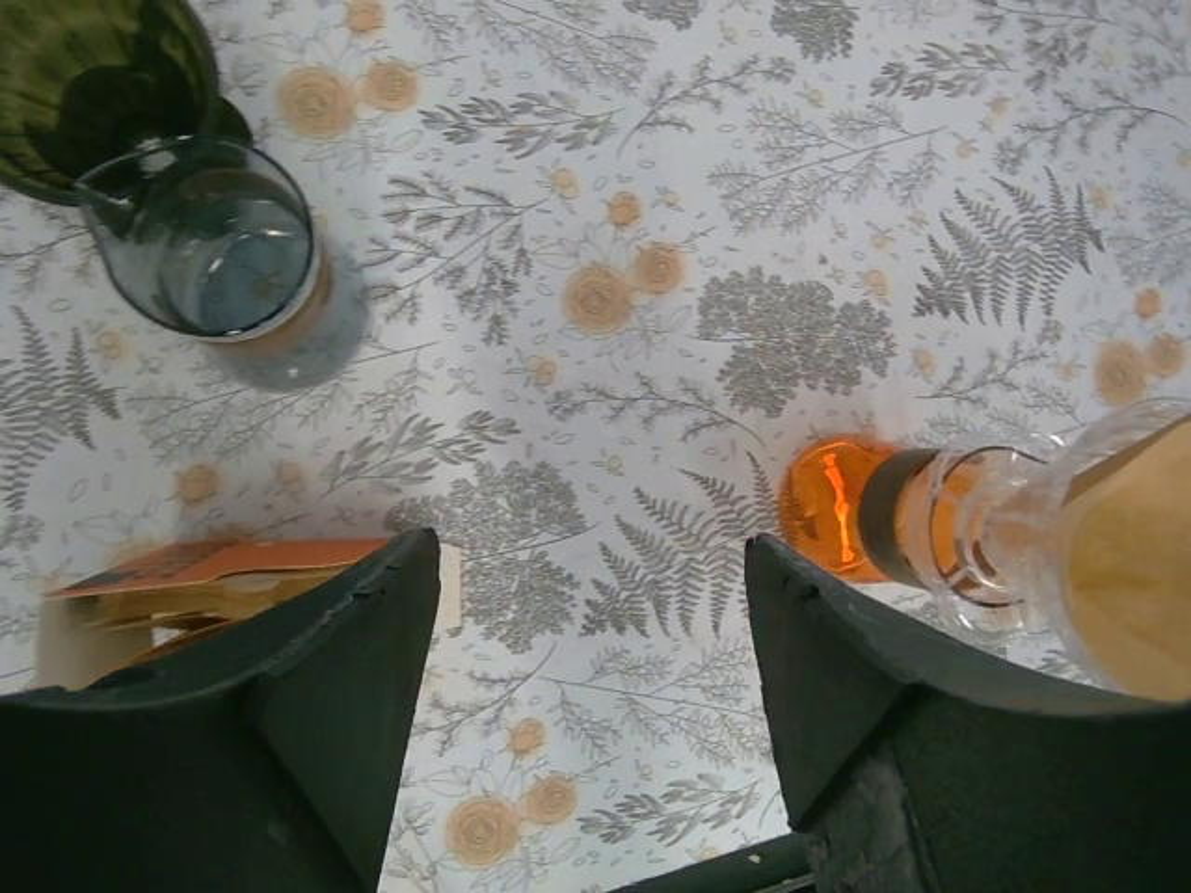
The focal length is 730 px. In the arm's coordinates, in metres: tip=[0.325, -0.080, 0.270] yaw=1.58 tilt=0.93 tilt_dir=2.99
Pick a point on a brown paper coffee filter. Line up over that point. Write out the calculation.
Brown paper coffee filter: pixel (1126, 525)
Spot straight below the gripper: (494, 506)
Error right in the picture ≈ 0.170 m
Error up in the picture ≈ 0.002 m
Picture right, in the arm's axes = (cos(yaw), sin(yaw)) = (cos(1.58), sin(1.58)) = (-0.009, 1.000)
Picture up, in the arm's axes = (-sin(yaw), cos(yaw)) = (-1.000, -0.009)
Move = error right × picture right + error up × picture up = 0.170 × (-0.009, 1.000) + 0.002 × (-1.000, -0.009) = (-0.004, 0.170) m
Goal = tip + move = (0.325, -0.080) + (-0.004, 0.170) = (0.321, 0.090) m
Distance to move = √((-0.004)² + 0.170²) = 0.170 m
Lined up before moving (within 0.02 m)? 0.170 ≥ 0.02, so no
